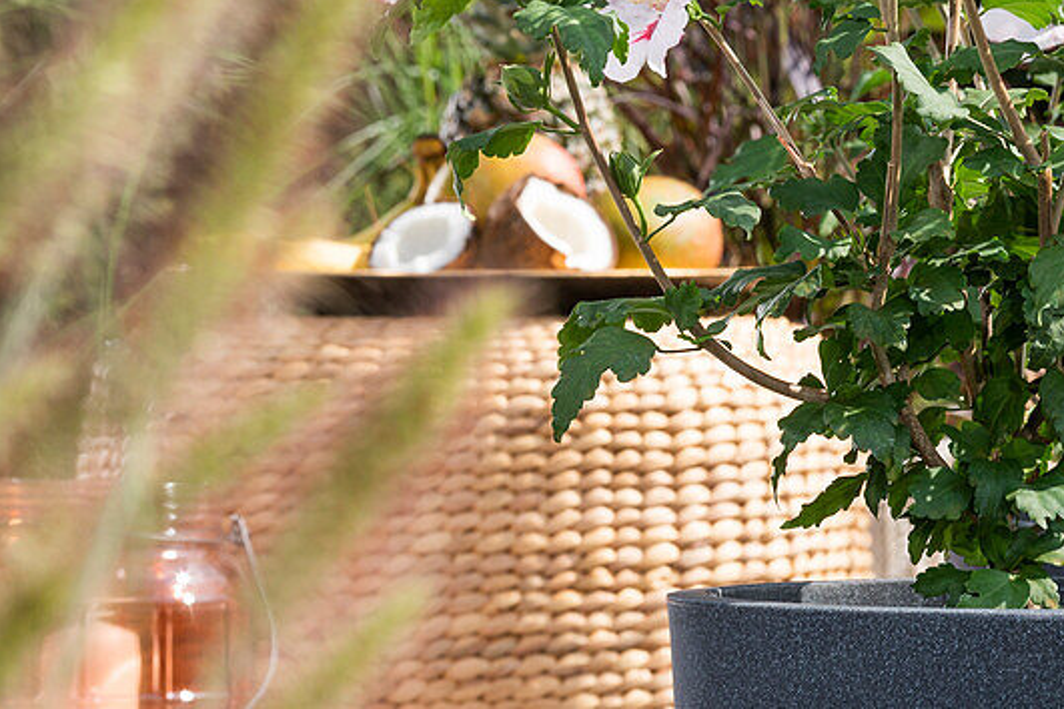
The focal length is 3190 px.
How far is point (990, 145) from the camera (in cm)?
178.1
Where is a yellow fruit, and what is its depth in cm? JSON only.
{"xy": [668, 231], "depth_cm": 221.6}
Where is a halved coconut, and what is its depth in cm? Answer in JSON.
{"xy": [542, 231], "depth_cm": 216.9}
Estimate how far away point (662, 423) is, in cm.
204.6
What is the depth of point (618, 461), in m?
2.03
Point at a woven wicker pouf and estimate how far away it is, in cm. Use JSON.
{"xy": [540, 509], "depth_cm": 201.9}
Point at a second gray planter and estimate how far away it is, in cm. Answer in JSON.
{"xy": [1010, 649], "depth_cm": 161.9}
